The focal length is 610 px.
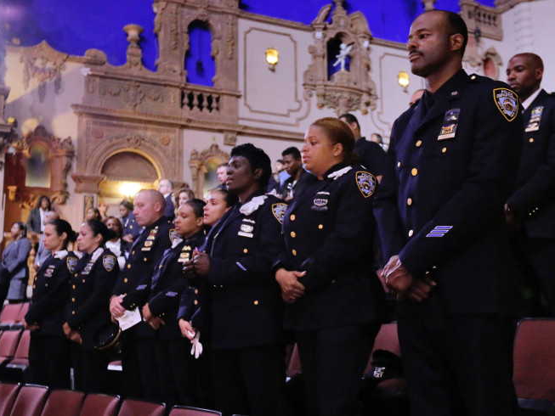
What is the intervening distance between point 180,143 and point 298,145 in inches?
95.5

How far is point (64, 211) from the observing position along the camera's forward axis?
34.3ft

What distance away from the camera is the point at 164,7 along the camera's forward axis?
11.8m

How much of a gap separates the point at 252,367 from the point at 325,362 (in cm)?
52

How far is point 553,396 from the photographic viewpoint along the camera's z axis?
2044 mm

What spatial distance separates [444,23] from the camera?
1.88 m

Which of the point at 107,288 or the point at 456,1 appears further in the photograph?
the point at 456,1

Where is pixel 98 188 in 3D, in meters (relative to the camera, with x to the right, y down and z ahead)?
(-3.15, -0.35, 10.73)

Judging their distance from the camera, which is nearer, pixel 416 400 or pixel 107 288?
pixel 416 400

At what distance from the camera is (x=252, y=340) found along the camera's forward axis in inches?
101

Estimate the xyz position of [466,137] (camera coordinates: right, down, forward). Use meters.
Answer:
(0.55, -0.20, 1.75)

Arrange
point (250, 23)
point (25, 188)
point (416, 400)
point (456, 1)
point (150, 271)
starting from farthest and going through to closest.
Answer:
1. point (456, 1)
2. point (250, 23)
3. point (25, 188)
4. point (150, 271)
5. point (416, 400)

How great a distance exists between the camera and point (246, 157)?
2.97 metres

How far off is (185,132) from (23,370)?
282 inches

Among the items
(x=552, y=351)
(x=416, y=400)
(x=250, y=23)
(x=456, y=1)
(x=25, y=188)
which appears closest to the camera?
(x=416, y=400)

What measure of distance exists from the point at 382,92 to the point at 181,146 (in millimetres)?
4879

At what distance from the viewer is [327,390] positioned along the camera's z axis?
2.12 m

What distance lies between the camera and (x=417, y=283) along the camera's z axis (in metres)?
1.70

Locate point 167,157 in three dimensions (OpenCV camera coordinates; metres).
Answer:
(-2.05, -0.95, 11.40)

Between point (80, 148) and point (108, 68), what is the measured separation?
1562mm

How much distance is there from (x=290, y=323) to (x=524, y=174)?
1.25 metres

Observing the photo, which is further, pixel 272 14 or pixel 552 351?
pixel 272 14

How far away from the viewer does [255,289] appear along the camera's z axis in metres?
2.69
